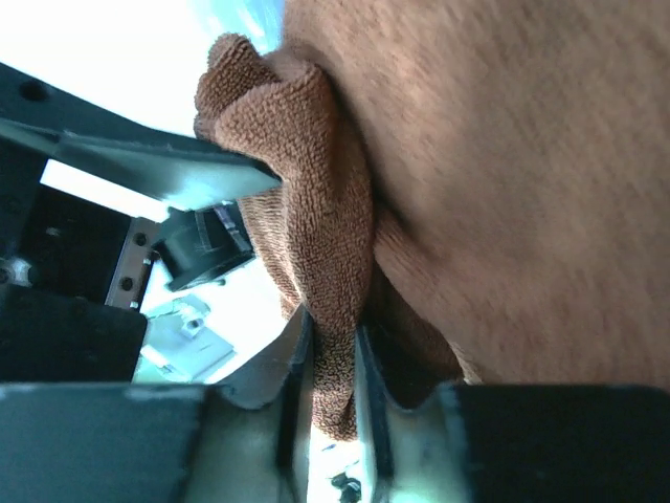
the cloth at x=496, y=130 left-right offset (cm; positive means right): +2.8
